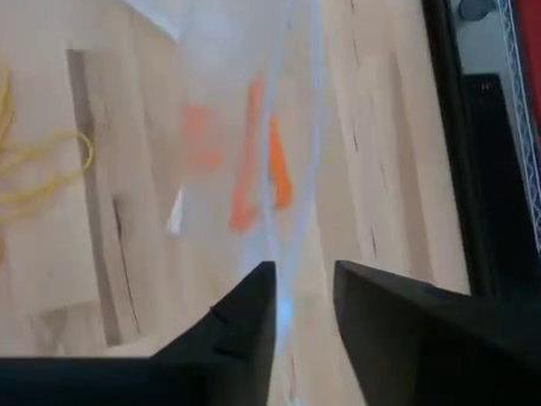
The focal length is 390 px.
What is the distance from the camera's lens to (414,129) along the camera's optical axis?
40.0cm

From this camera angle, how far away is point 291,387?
300 mm

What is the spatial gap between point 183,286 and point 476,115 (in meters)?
0.637

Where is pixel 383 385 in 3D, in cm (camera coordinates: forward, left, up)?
(7.3, -2.2, -3.5)

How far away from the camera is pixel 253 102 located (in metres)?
0.315

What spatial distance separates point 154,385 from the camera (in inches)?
1.35

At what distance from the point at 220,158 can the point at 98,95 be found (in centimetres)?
9.4

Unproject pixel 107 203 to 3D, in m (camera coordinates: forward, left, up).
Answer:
(0.254, 0.108, 0.000)

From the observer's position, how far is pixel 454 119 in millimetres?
416

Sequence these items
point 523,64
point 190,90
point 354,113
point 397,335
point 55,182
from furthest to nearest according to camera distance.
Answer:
point 523,64 → point 354,113 → point 190,90 → point 55,182 → point 397,335

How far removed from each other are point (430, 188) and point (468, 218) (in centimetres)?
5.6

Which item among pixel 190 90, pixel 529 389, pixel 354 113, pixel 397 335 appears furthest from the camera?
pixel 354 113

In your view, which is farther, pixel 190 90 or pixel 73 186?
pixel 190 90

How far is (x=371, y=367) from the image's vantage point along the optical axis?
7.9 cm

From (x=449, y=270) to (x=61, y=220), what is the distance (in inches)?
14.19

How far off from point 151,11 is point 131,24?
20 mm

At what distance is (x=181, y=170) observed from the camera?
0.918 feet

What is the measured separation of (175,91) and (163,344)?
7.05 inches

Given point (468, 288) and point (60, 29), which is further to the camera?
point (468, 288)

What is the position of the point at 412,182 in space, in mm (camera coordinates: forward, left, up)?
(390, -142, 20)

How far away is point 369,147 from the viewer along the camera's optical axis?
1.207ft

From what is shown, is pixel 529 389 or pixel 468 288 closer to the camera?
pixel 529 389

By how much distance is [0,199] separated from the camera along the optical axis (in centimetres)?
22.6
